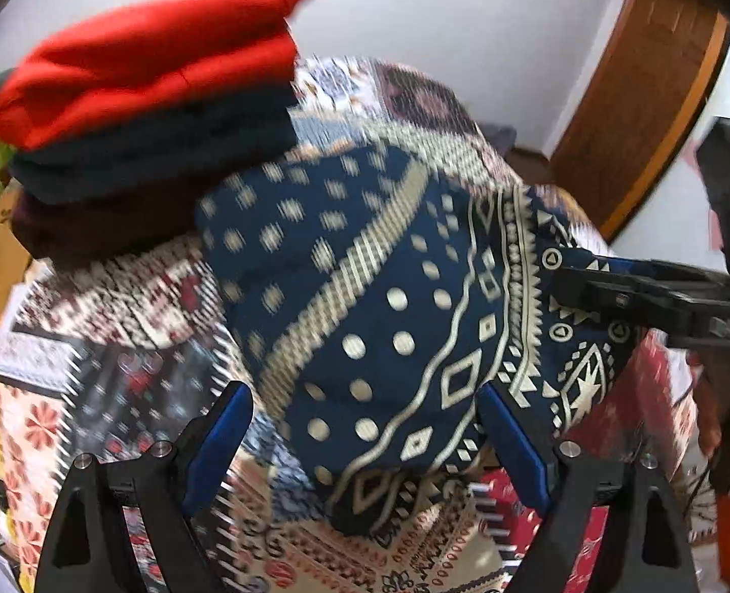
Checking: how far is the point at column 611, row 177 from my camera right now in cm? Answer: 131.6
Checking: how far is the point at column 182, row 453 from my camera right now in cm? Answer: 6.6
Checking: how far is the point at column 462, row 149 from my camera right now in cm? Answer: 56.5
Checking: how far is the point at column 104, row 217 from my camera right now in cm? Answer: 19.9
